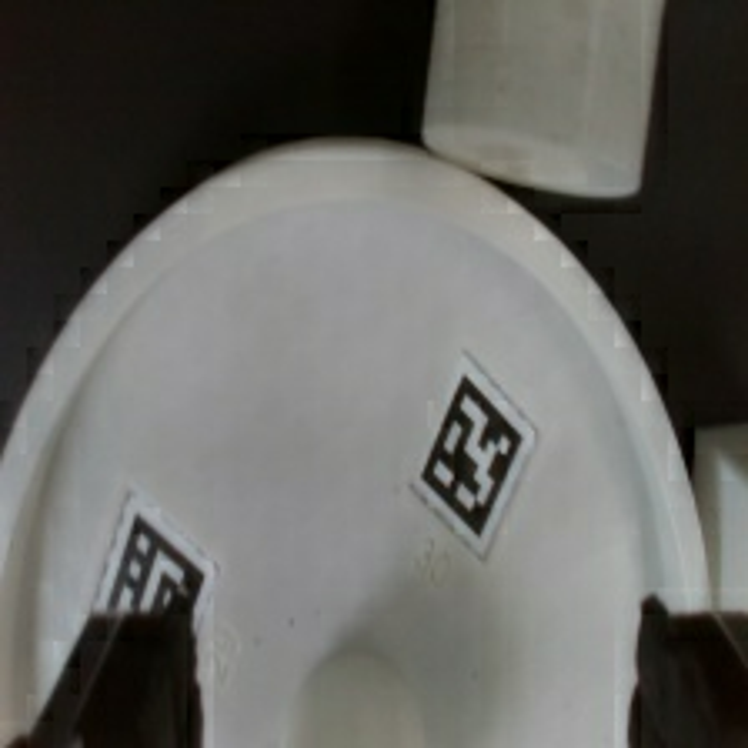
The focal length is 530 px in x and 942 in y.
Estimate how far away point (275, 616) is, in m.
0.146
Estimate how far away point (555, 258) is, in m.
0.123
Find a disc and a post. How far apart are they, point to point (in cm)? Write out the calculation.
Disc: at (318, 368), depth ≈ 13.5 cm
Post: at (542, 85), depth ≈ 8.8 cm
Gap across the image ≈ 5.0 cm
Depth gap = 13.5 − 8.8 = 4.7 cm
Distance = √(gap across the image² + depth gap²) = √(5.0² + 4.7²) = 6.9 cm
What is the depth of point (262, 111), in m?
0.127
